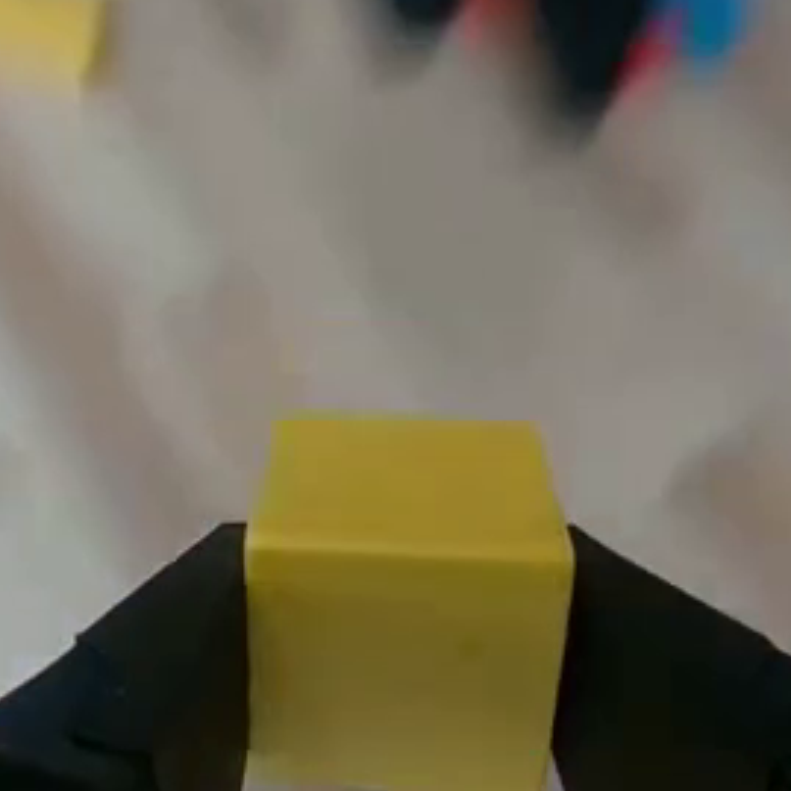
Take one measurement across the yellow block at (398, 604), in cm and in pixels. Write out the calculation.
Physical size ~ 2.9 cm
Opposite edges: (248, 596), (565, 614)
Size in pixels = sqrt((565 - 248)**2 + (614 - 596)**2) = 318 px
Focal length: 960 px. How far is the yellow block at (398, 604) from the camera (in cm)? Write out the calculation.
Depth = focal length * physical size / size in pixels = 960 * 2.9 / 318 = 8.8 cm
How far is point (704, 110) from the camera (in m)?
0.390
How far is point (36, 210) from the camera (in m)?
0.351
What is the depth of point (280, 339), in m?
0.337
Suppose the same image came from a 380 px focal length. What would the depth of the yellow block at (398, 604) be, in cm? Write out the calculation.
Depth = focal length * physical size / size in pixels = 380 * 2.9 / 318 = 3.5 cm
